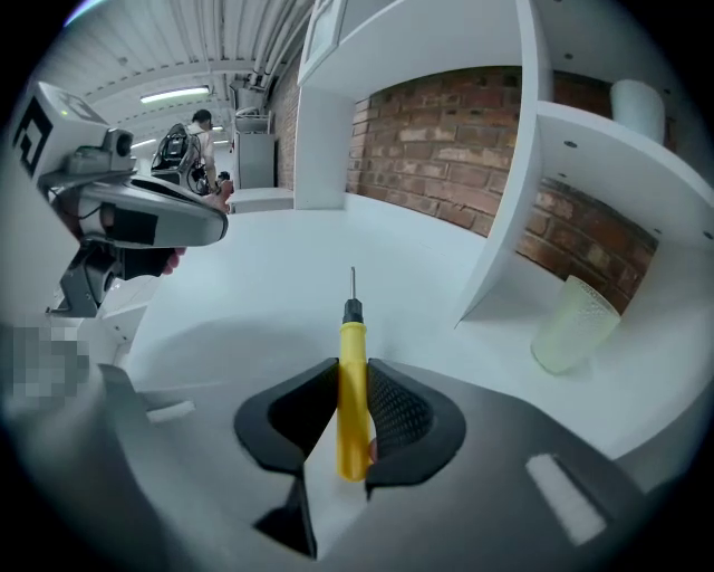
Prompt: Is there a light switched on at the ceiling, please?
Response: Yes, a light on the ceiling is switched on.

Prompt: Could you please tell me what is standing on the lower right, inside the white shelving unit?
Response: A pale green, translucent cup

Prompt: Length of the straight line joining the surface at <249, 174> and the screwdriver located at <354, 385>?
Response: About 2865 mm.

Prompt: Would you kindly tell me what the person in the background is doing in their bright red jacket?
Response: Their top is whitish, not bright red.

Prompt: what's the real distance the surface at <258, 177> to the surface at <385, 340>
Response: My estimate is 2831 mm.

